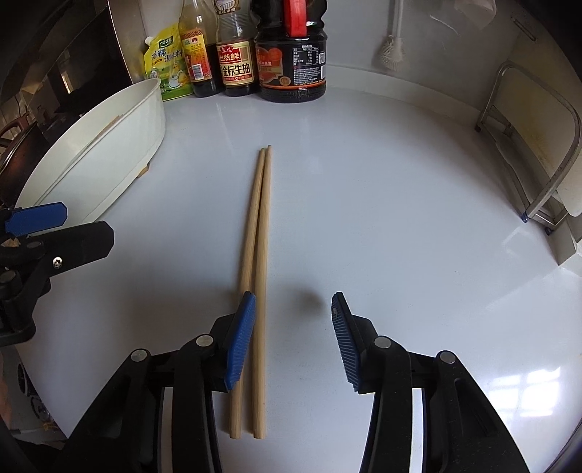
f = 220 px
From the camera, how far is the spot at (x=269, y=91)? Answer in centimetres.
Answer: ~26 centimeters
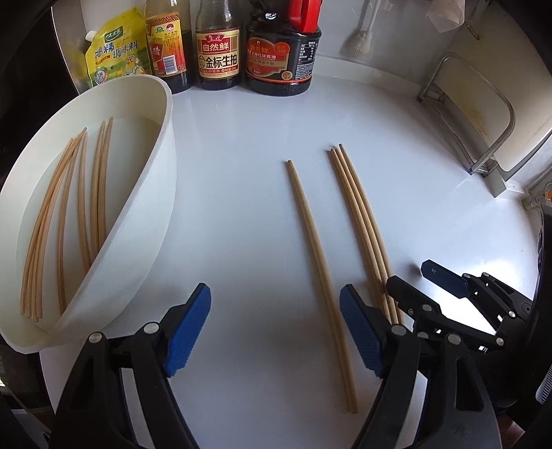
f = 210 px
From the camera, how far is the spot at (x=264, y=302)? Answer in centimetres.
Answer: ~15 centimeters
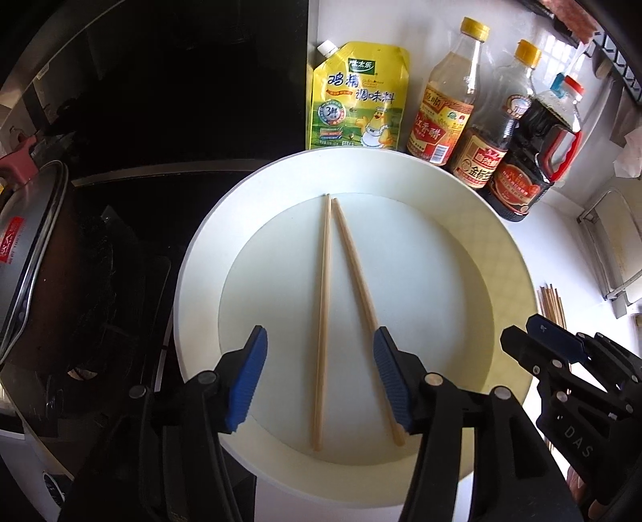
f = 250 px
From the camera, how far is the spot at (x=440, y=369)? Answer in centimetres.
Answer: ~18 centimeters
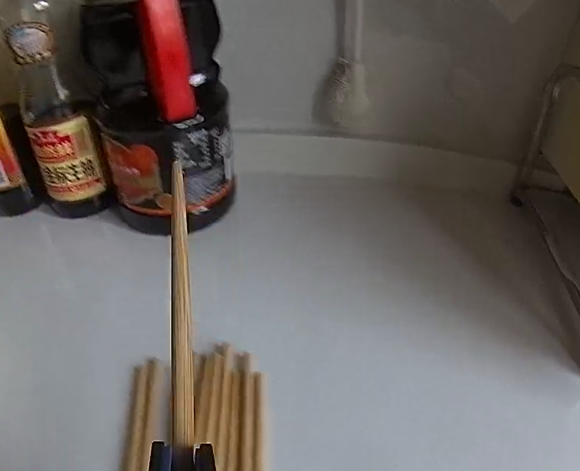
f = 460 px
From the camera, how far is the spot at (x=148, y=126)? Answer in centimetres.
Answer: ~30 centimeters
